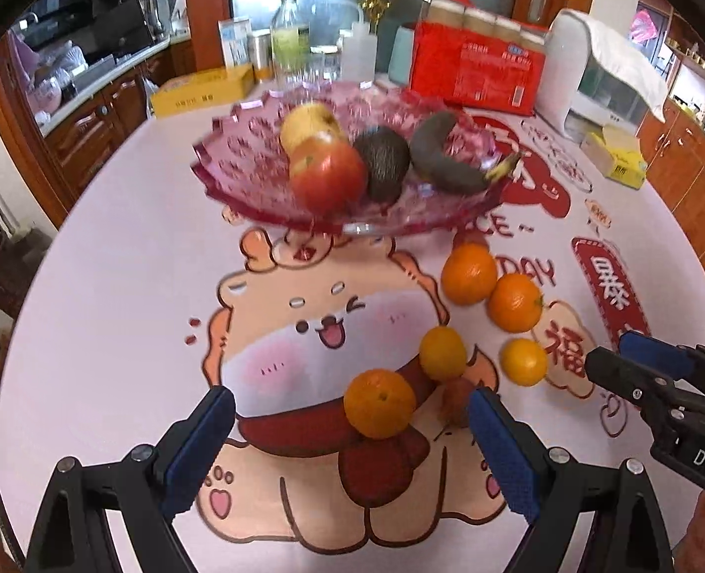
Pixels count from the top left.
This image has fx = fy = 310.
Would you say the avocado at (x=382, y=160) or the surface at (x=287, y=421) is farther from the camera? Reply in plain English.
My answer is the avocado at (x=382, y=160).
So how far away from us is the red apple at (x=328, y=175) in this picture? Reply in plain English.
Roughly 8.7 inches from the viewpoint.
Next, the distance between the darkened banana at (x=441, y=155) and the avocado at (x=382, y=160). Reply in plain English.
2.0 inches or so.
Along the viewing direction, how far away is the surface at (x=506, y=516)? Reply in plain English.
Roughly 5.4 inches from the viewpoint.
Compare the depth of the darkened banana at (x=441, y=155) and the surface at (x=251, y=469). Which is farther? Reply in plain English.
The darkened banana at (x=441, y=155) is more distant.
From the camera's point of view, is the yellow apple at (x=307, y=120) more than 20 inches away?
No
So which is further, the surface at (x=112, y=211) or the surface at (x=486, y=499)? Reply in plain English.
The surface at (x=112, y=211) is deeper.
